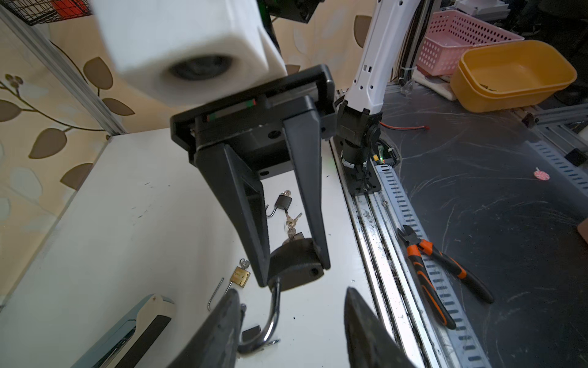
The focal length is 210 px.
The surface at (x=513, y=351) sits 0.29 m from the camera.
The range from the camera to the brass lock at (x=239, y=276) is 0.38 m.
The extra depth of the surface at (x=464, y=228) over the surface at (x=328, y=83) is 0.28 m.
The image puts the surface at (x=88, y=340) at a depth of 0.35 m.
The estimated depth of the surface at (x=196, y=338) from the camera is 0.07 m.
